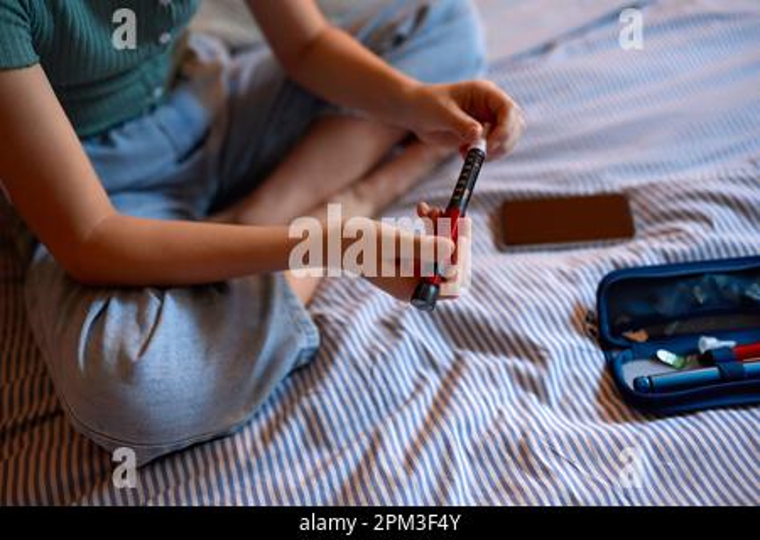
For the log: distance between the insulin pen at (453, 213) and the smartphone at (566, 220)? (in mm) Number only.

274

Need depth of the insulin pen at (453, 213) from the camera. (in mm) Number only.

1055

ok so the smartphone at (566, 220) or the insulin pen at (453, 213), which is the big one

insulin pen

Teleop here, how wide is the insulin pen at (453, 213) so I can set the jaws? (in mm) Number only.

15

